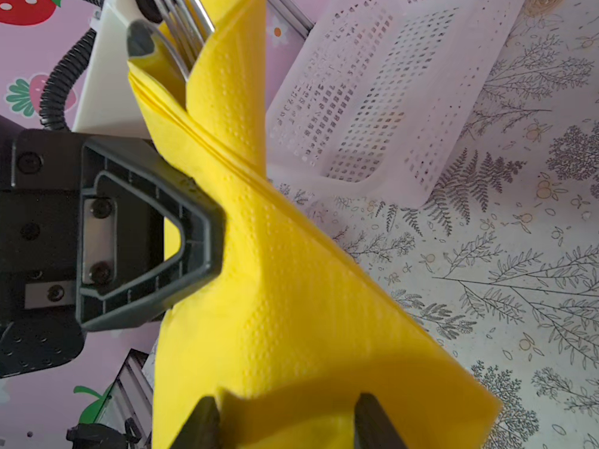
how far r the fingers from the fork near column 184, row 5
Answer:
4.5 in
